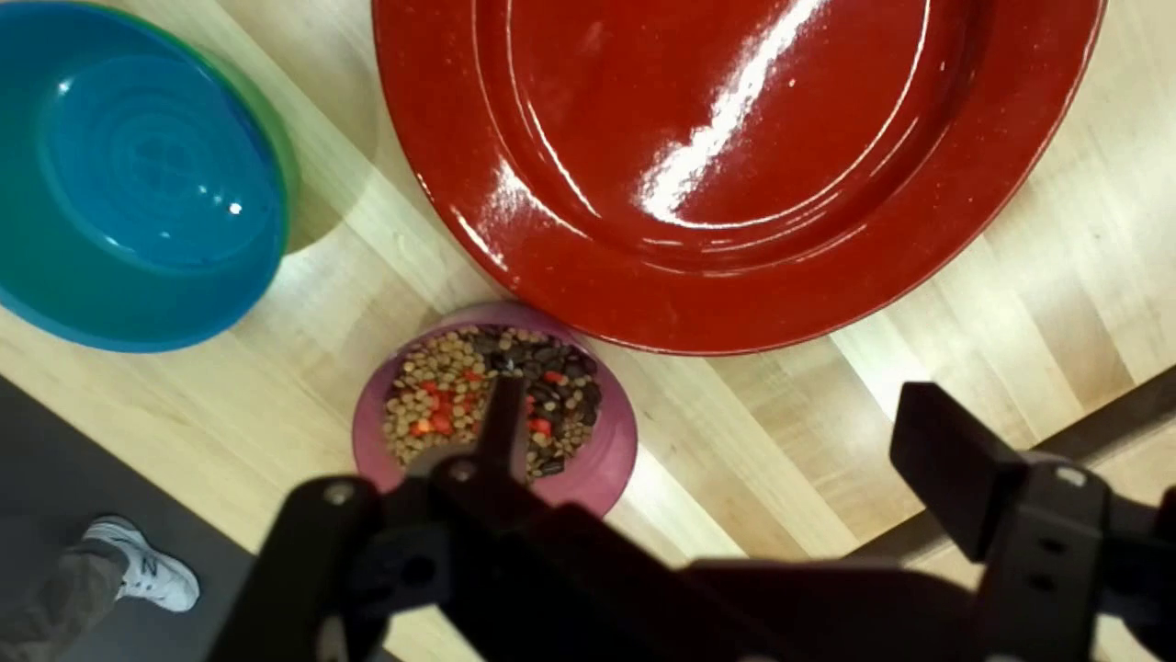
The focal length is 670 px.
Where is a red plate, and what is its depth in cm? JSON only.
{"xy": [780, 156], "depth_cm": 27.5}
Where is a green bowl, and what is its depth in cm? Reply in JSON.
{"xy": [138, 192], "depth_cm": 26.0}
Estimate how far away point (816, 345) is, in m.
0.314
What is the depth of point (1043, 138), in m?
0.250
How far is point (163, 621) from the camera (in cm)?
36.8
